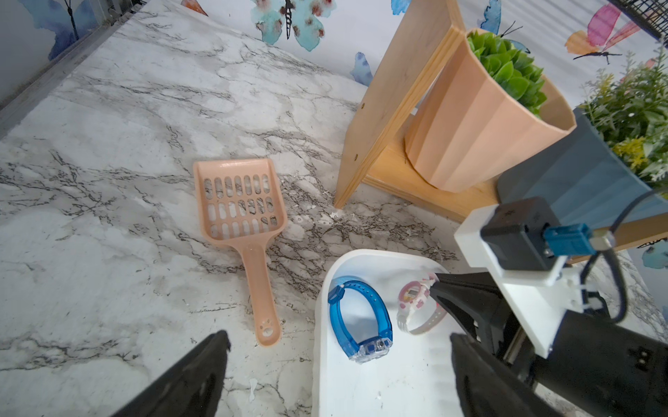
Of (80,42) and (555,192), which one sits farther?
(80,42)

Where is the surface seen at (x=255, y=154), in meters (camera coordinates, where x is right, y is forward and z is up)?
(-0.111, 0.319, 0.075)

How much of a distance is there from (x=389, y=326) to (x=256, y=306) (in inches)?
5.54

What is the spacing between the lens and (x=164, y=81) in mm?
318

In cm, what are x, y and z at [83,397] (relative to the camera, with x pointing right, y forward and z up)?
(-18.9, 17.3, -12.8)

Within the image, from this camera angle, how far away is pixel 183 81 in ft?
1.08

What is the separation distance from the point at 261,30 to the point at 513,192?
19.35 inches

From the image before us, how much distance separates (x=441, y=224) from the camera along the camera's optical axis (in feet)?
1.27

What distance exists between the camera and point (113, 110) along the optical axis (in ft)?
0.90

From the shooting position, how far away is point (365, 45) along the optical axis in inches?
17.69

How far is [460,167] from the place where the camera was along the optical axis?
0.25 metres

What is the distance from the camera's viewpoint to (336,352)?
243mm

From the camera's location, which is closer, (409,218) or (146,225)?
(146,225)

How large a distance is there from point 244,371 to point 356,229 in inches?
7.65

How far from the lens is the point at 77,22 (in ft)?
1.11

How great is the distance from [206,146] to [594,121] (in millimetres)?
445

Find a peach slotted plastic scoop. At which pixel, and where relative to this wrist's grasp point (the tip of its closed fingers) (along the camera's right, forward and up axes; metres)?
(239, 202), offset (-0.117, 0.185, 0.062)

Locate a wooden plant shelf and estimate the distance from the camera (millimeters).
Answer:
(390, 108), 215 millimeters

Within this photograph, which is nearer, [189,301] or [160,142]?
[189,301]
